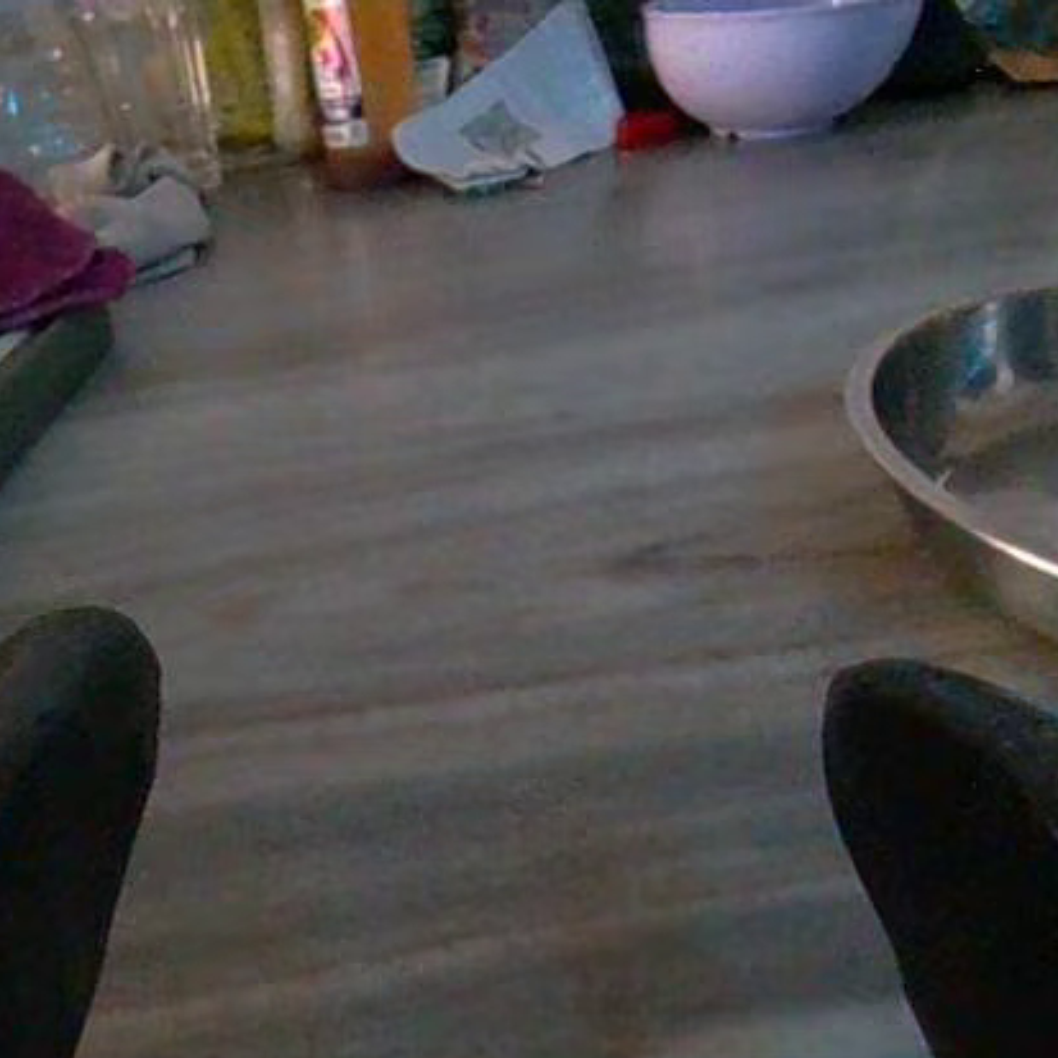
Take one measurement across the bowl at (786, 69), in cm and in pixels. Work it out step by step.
Actual size ~ 11.5 cm
Endpoints: (654, 69), (892, 69)
Size in pixels = 892 - 654 = 238 px
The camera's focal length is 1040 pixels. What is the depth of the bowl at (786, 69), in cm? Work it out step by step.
Depth = focal length * actual size / size in pixels = 1040 * 11.5 / 238 = 50.3 cm
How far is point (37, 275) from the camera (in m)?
0.352
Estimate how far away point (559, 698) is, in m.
0.186
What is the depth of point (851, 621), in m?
0.195
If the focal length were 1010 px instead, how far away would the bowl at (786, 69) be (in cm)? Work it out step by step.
Depth = focal length * actual size / size in pixels = 1010 * 11.5 / 238 = 48.8 cm
